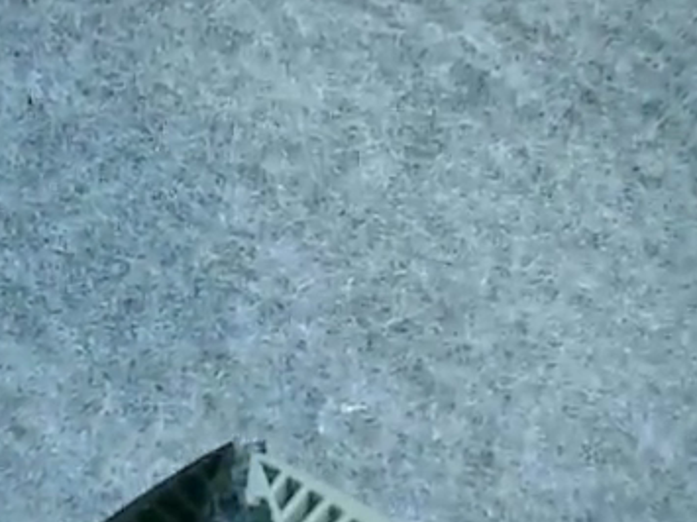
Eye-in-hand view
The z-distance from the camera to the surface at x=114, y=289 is 16.8 cm.
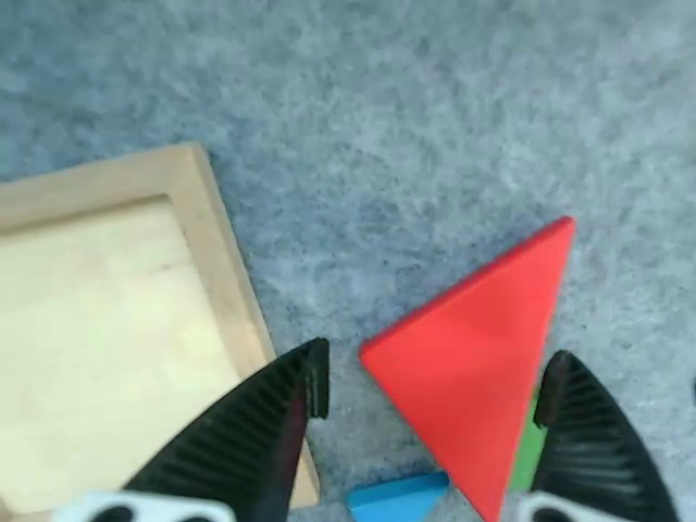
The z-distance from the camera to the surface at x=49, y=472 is 16.8 cm.
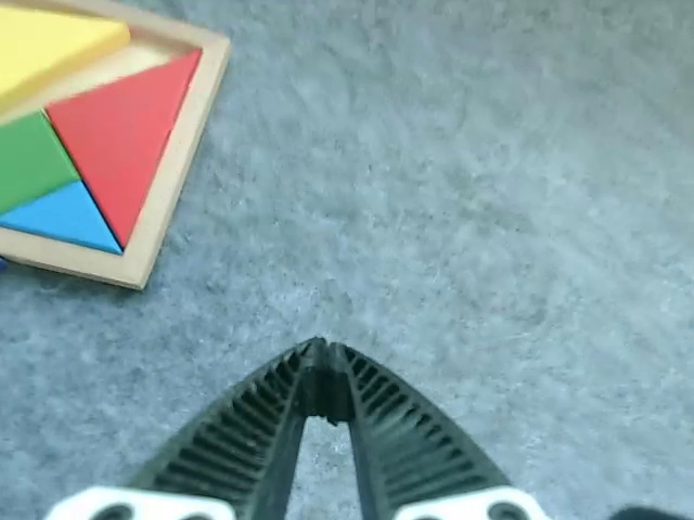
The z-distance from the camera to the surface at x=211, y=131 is 21.9 cm.
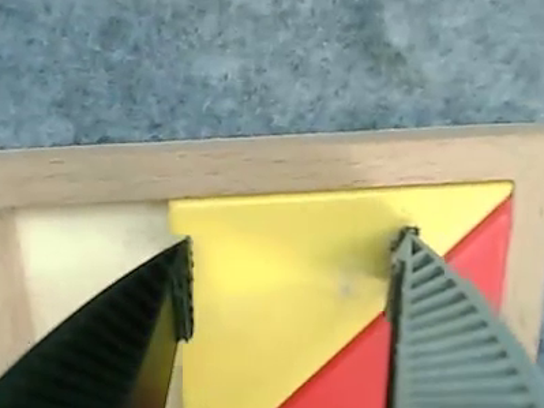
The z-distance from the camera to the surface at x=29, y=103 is 11.8 cm.
